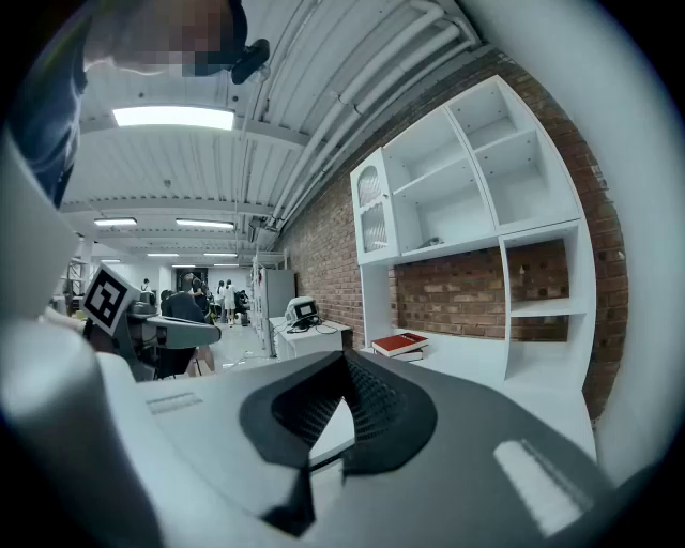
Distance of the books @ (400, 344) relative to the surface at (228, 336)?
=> 435cm
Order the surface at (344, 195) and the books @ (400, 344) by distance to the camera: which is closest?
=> the books @ (400, 344)
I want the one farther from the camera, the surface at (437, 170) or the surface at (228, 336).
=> the surface at (228, 336)
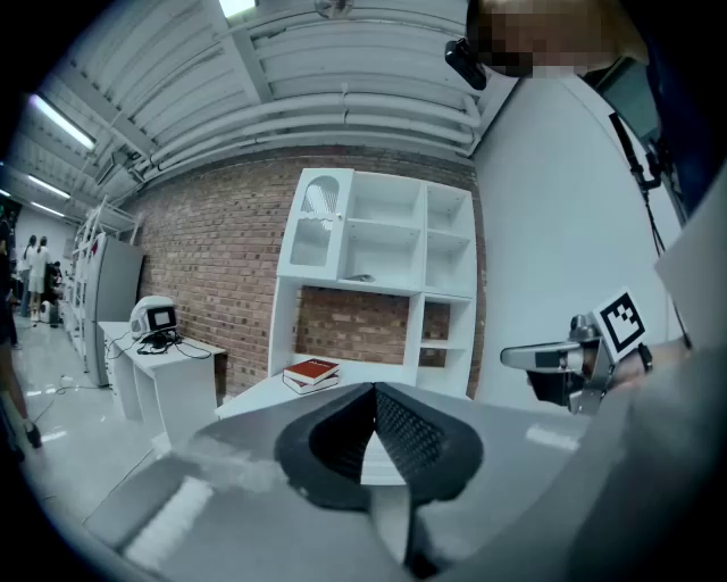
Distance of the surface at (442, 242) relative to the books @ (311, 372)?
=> 95cm
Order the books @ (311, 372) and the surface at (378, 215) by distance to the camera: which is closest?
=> the books @ (311, 372)
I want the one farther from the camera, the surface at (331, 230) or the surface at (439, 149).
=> the surface at (439, 149)
